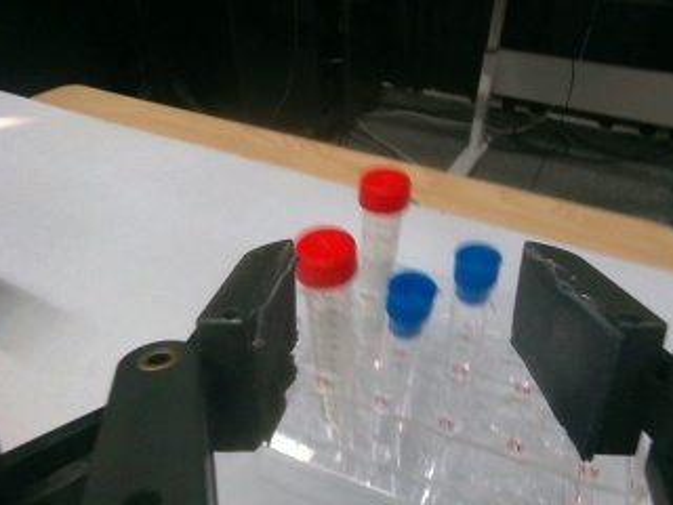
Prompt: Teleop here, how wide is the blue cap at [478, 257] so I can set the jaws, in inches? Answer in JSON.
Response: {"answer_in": 0.6}

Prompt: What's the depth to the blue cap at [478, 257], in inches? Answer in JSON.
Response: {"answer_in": 6.3}

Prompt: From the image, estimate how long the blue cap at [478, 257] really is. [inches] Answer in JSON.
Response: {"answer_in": 0.8}

